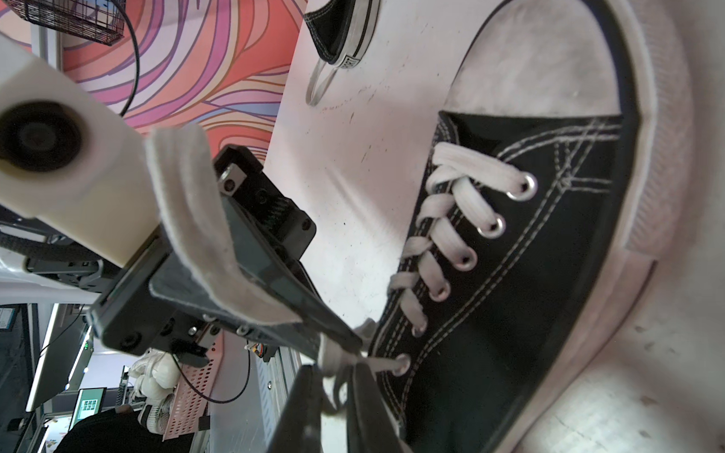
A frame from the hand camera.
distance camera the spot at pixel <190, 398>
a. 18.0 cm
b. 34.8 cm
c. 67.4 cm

c. 67.4 cm

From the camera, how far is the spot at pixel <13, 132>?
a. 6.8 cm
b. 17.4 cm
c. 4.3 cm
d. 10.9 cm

a. 6.8 cm

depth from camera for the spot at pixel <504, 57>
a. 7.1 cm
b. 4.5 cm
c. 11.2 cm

c. 11.2 cm

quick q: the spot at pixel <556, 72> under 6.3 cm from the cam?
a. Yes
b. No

b. No

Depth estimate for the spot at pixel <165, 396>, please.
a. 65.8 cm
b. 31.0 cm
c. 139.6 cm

a. 65.8 cm

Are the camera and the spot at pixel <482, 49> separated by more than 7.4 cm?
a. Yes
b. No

a. Yes

